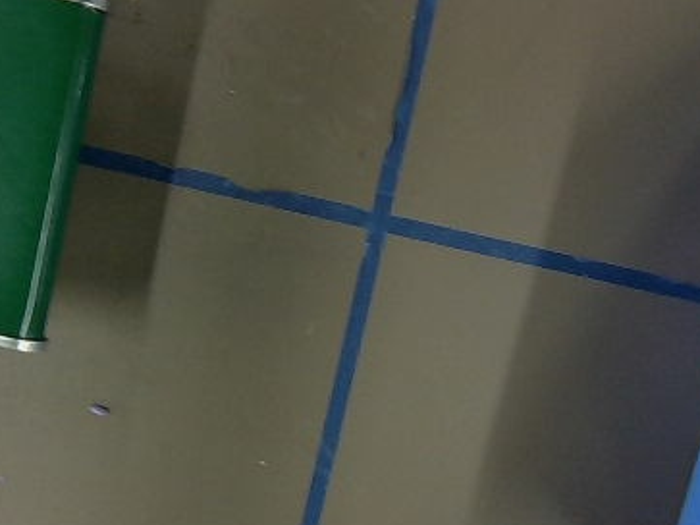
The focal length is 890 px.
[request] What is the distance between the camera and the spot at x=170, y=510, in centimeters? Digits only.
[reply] 48.9
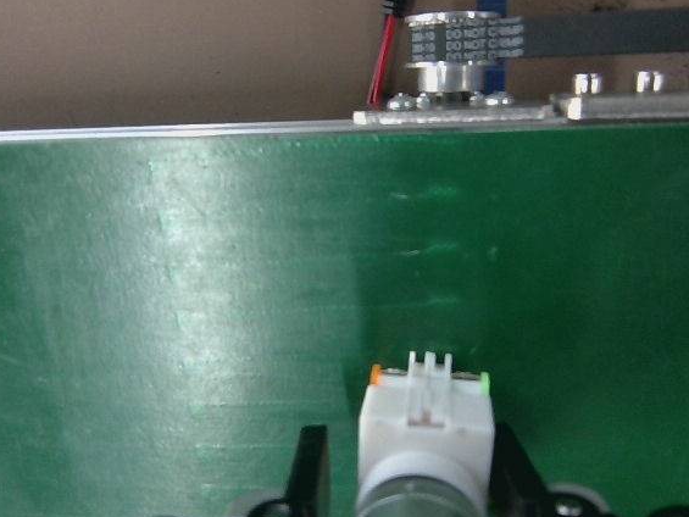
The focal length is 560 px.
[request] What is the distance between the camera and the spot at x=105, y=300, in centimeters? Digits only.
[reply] 16.8
